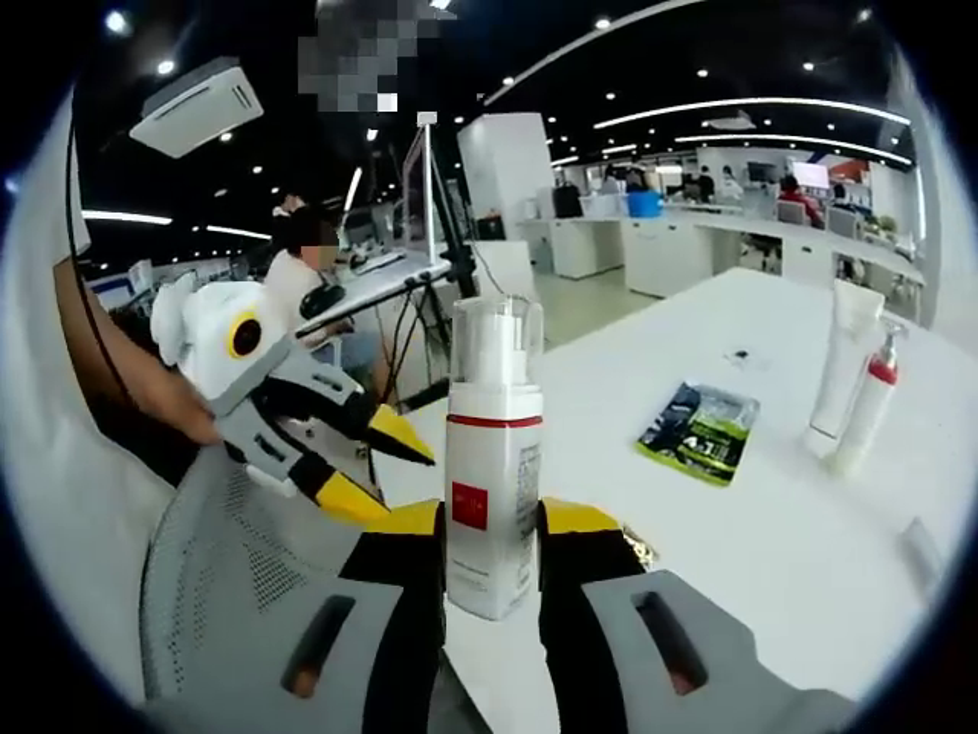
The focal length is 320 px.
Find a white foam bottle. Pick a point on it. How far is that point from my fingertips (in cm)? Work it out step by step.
Where the fingertips would meet: pixel (518, 492), depth ≈ 12.8 cm
White foam bottle: pixel (494, 427), depth ≈ 9.3 cm
Forward = object depth − fingertip depth = 9.3 − 12.8 = -3.5 cm
Right of the fingertips ≈ -1.0 cm
Down from the fingertips ≈ -3.6 cm
Distance = √(forward² + right² + down²) = √((-3.5)² + (-1.0)² + (-3.6)²) = 5.1 cm
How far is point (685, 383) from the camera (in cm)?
38.2
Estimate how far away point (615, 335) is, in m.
0.56
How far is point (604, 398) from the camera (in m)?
0.41
